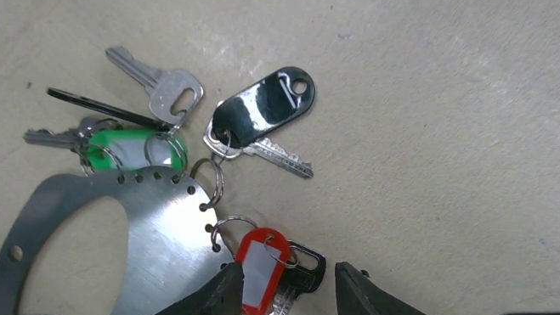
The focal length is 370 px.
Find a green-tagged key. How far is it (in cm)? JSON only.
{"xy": [123, 141], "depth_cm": 17.3}
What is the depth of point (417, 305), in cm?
16.1
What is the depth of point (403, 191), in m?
0.16
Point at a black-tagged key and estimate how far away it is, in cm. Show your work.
Position in the image: (275, 100)
Edges: (215, 134), (312, 79)
Size in pixels = √((312 - 215)² + (134 - 79)²) = 112 px
Physical size ≈ 4.9 cm
Depth = focal length · physical size / size in pixels = 370 · 4.9 / 112 = 16.2 cm
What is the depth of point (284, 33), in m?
0.16
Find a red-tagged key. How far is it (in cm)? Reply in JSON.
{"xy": [263, 268], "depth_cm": 16.7}
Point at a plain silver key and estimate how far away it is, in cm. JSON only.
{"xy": [166, 83], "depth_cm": 17.1}
